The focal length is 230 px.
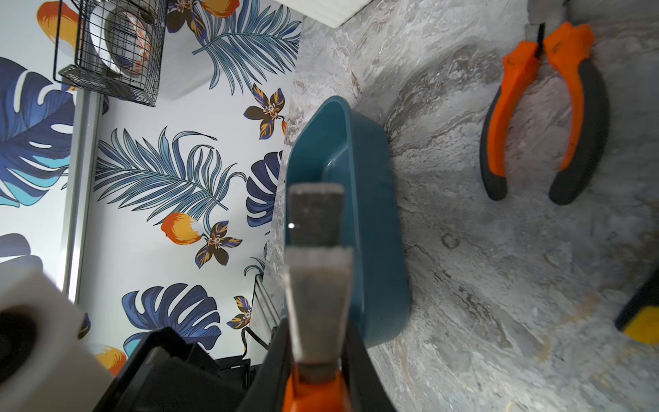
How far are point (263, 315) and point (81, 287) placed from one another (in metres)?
0.389

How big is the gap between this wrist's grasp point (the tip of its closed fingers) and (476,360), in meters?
0.137

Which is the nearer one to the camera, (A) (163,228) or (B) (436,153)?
(B) (436,153)

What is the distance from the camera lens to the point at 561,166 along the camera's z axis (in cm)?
12.5

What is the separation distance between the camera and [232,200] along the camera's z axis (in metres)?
0.607

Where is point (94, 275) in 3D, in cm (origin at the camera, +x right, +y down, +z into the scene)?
(-48.8, 14.9, 50.0)

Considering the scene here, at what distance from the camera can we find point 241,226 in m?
0.626

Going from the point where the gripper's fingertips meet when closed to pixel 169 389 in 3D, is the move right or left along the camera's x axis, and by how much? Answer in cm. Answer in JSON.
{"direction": "left", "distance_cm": 5.9}

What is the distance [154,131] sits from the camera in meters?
0.515

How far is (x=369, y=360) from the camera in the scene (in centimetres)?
7.1

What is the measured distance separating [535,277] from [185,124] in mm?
635

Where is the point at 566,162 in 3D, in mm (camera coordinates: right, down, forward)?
(131, -19, 122)

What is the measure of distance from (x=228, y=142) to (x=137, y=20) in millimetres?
259

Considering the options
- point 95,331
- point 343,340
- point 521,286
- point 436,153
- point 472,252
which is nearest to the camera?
point 343,340

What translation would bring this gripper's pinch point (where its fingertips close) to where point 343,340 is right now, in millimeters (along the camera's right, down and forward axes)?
(8, -6, -16)

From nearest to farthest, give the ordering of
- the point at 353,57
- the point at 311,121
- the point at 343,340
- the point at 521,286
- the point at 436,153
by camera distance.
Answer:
the point at 343,340 < the point at 521,286 < the point at 436,153 < the point at 311,121 < the point at 353,57

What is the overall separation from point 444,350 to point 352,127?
0.633 feet

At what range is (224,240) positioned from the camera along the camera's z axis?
612mm

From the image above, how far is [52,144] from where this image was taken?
436mm

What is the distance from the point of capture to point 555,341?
12.8cm

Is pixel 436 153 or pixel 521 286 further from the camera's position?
pixel 436 153

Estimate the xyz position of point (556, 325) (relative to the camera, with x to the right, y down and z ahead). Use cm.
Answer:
(13.2, 6.4, 12.8)

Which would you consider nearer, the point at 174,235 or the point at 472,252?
the point at 472,252

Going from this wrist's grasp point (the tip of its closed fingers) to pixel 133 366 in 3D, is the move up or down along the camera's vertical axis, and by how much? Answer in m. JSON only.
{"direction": "down", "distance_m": 0.018}

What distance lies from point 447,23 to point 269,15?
1.749 ft

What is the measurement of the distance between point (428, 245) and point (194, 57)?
0.610m

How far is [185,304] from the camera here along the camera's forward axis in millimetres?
592
